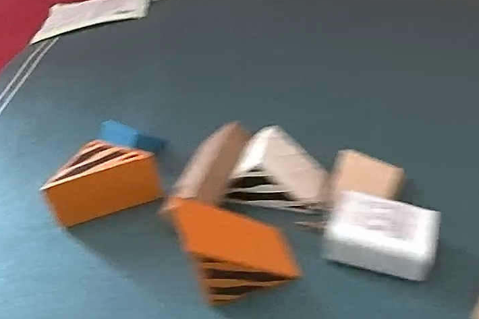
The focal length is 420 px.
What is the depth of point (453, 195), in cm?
19.9
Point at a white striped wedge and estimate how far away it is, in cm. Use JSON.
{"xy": [282, 168], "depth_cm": 19.3}
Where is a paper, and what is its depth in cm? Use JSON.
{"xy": [100, 10], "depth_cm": 44.6}
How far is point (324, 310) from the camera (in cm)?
16.3
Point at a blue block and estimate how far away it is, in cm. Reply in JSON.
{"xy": [133, 136], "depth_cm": 22.9}
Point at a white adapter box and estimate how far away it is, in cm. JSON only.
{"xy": [383, 236], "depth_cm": 16.0}
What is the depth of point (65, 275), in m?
0.187
